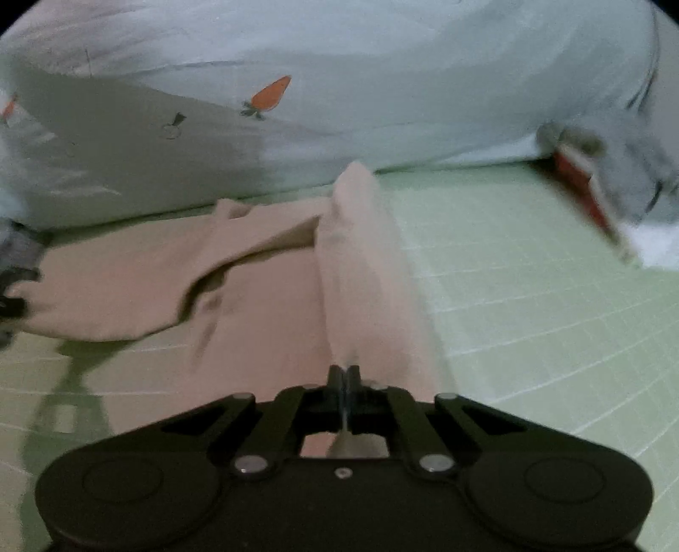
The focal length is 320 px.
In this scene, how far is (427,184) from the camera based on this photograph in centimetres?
44.0

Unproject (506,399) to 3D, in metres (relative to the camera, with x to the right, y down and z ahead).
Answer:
(0.114, 0.076, 0.196)

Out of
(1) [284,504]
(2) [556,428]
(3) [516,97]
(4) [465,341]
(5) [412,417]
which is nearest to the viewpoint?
(1) [284,504]

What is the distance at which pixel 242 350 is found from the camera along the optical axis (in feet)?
0.738

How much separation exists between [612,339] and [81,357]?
0.530 m

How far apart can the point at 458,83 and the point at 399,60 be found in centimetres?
9.5

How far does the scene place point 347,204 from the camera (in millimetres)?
318

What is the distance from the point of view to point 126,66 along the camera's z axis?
0.721 feet

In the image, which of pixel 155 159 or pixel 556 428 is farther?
pixel 155 159

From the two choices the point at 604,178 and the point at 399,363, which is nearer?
the point at 399,363

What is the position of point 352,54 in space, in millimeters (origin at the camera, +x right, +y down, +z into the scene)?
(5, -267, 279)

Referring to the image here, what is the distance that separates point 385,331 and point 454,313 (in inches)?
3.42

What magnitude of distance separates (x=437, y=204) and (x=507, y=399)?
28.1 cm

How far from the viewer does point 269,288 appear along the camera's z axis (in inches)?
10.25

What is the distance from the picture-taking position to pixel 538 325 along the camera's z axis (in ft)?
0.798

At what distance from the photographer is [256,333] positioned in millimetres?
234

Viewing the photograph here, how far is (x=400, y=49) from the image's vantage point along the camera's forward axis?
0.922 feet

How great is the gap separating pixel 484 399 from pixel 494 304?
0.100 meters

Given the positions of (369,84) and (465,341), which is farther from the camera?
(369,84)

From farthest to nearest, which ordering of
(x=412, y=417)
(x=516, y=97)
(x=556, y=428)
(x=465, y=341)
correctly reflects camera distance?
(x=516, y=97) > (x=465, y=341) > (x=556, y=428) > (x=412, y=417)

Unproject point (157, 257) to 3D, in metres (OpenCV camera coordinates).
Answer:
(-0.240, -0.044, 0.343)

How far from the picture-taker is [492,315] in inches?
10.07

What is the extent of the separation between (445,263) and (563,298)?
0.434ft
